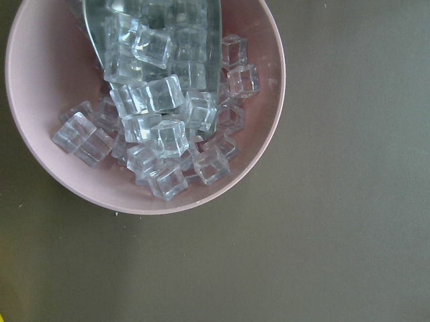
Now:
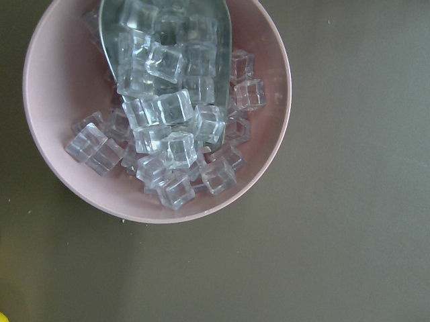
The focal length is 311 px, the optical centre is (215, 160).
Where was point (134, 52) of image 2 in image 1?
[120, 37]
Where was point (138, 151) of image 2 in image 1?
[127, 140]
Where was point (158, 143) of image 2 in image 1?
[148, 131]
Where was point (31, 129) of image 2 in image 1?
[15, 118]
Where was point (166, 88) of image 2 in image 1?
[156, 74]
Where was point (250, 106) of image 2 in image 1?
[244, 93]
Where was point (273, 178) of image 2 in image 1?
[269, 167]
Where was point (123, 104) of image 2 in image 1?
[111, 92]
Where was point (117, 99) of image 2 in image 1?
[106, 88]
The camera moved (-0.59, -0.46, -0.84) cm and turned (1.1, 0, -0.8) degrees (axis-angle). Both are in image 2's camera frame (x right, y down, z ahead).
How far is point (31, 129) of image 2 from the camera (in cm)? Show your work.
Match in image 1: (15, 118)
Lens distortion: small
Without the rotation = (15, 118) rotated by (-1.1, 0, 0.8) degrees = (16, 121)
Shift in x = 16 - 31 = -15 px
Pixels from centre = 16 - 215 = -199 px
Depth = (focal length * move right - pixels from centre * move ahead) / shift = (311 * (-0.59) - (-199) * (-0.84)) / (-15) = (-183.49 - 167.16) / (-15) = -350.65 / (-15) = 23.4 cm
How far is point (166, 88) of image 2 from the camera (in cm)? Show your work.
Match in image 1: (156, 74)
Lens distortion: small
Without the rotation = (156, 74) rotated by (-1.1, 0, 0.8) degrees = (157, 80)
Shift in x = 157 - 166 = -9 px, too small to triangulate
Estimated depth: about 24.6 cm
